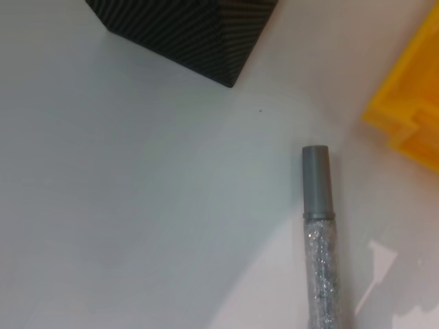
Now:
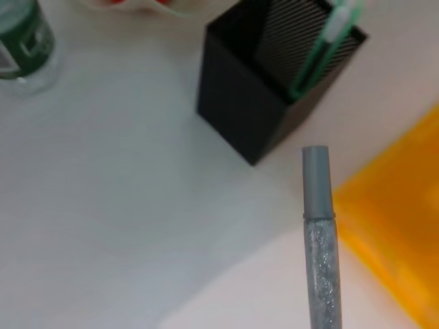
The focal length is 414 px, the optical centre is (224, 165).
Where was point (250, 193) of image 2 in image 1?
[241, 134]
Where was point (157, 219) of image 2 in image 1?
[110, 226]
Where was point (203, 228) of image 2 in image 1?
[184, 215]
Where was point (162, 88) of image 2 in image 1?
[48, 14]
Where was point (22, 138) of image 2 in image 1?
out of view
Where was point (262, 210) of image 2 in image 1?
[268, 155]
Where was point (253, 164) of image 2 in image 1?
[229, 86]
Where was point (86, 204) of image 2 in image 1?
[0, 239]
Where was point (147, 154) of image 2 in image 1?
[62, 130]
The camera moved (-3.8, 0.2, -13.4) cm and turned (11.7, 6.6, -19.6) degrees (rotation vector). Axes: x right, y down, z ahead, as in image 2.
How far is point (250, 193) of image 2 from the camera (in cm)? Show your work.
Match in image 1: (241, 134)
Lens distortion: small
With the camera's turn undone = (241, 134) rotated by (-11.7, -6.6, 19.6) degrees = (189, 217)
Parallax in x = 189 - 250 = -61 px
Pixels from centre = 189 - 224 = -35 px
Depth = (focal length · move right - pixels from centre · move ahead) / parallax = (414 · (-3.8) - (-35) · (-13.4)) / (-61) = (-1573.2 - 469) / (-61) = -2042.2 / (-61) = 33.5 cm
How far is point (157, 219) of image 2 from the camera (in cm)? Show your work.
Match in image 1: (110, 226)
Lens distortion: small
With the camera's turn undone = (110, 226) rotated by (-11.7, -6.6, 19.6) degrees = (21, 264)
Parallax in x = 21 - 157 = -136 px
Pixels from centre = 21 - 224 = -203 px
Depth = (focal length · move right - pixels from centre · move ahead) / parallax = (414 · (-3.8) - (-203) · (-13.4)) / (-136) = (-1573.2 - 2720.2) / (-136) = -4293.4 / (-136) = 31.6 cm
